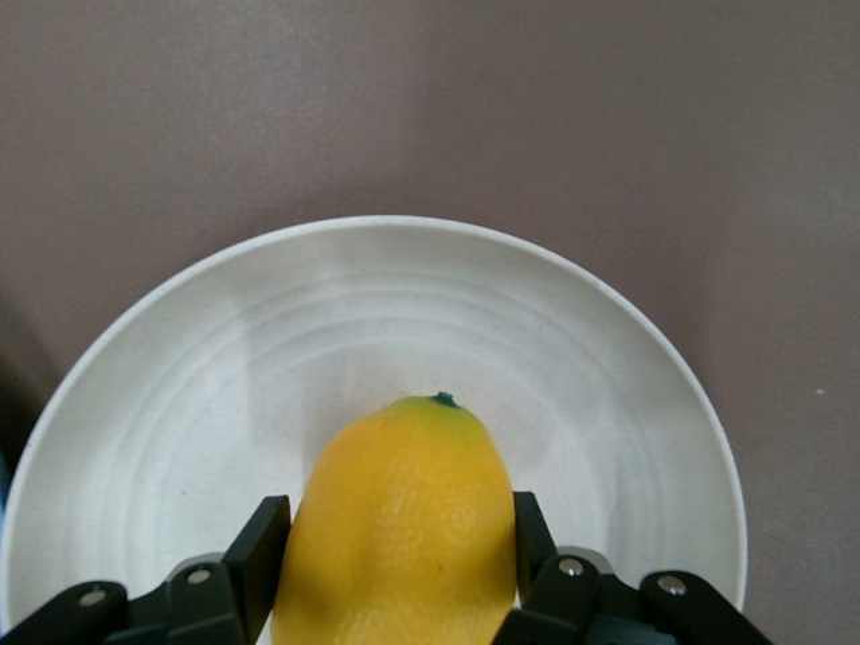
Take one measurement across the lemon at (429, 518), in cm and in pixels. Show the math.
Actual span ≈ 5.6 cm
Edges: (294, 518), (513, 518)
Apparent span = 513 - 294 = 219 px
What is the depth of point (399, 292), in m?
0.155
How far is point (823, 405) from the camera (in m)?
0.185
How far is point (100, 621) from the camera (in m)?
0.098
